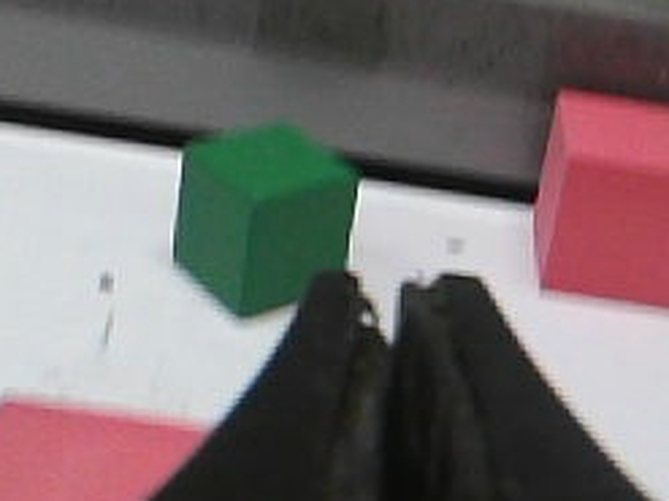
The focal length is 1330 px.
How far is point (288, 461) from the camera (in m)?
0.085
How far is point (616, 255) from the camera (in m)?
0.524
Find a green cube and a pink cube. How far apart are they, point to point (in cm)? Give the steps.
Green cube: pixel (266, 196), depth ≈ 46.6 cm
Pink cube: pixel (629, 169), depth ≈ 51.0 cm
Difference in the image plane ≈ 13.5 cm
Depth difference = 51.0 - 46.6 = 4.4 cm
Distance = √(difference in the image plane² + depth difference²) = √(13.5² + 4.4²) = 14.2 cm
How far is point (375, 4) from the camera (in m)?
0.570
